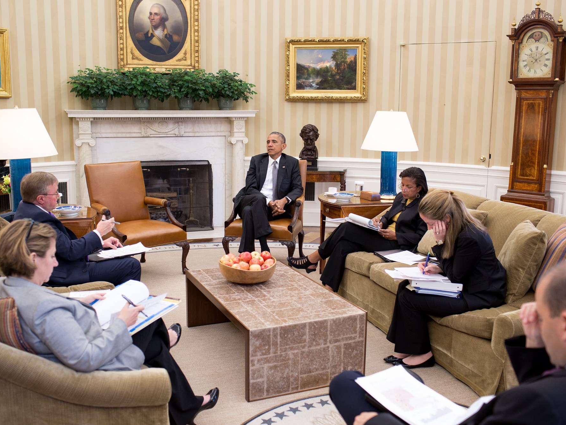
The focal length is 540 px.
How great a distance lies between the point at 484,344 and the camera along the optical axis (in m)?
3.10

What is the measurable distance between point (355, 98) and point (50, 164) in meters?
4.08

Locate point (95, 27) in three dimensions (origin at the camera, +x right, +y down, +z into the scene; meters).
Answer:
(-2.39, -2.36, 6.85)

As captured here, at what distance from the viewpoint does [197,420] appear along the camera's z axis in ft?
9.42

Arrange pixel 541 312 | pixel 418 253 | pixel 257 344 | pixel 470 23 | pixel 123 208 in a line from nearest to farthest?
pixel 541 312 < pixel 257 344 < pixel 418 253 < pixel 123 208 < pixel 470 23

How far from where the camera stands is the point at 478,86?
22.6ft

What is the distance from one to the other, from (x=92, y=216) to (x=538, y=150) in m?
4.83

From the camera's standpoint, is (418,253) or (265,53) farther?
(265,53)

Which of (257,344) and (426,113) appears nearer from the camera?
(257,344)

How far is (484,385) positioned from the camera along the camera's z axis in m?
3.09

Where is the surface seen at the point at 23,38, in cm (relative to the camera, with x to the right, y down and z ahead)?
(-313, -210, 648)

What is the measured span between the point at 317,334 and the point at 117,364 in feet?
4.38

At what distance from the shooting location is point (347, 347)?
325cm

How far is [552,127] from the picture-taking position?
6217 mm

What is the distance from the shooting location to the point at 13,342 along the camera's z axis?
1909 mm

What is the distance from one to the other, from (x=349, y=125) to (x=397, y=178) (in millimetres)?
996

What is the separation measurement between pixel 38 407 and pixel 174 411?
78cm

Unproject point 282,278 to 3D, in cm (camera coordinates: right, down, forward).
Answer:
(0, 47, 386)

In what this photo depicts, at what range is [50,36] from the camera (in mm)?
6631

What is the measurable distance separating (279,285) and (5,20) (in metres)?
5.02

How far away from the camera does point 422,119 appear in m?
7.33

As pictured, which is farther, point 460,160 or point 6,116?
point 460,160

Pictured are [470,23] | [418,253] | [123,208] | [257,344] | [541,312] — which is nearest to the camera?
[541,312]
